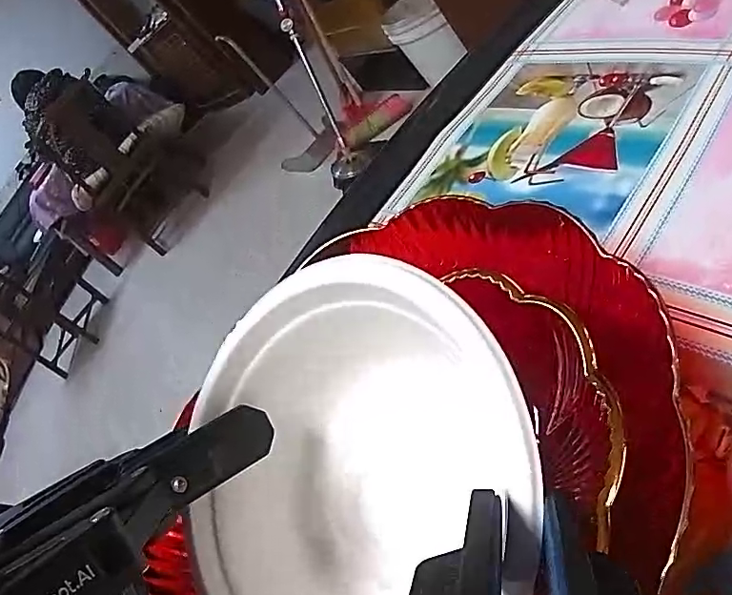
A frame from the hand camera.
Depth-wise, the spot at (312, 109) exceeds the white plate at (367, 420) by 260.7 cm.
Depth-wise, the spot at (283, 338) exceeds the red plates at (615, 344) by 4.5 cm.
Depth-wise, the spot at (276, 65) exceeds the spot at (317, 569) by 335.7 cm.
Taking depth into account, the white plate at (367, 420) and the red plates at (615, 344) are 8.0 cm apart.
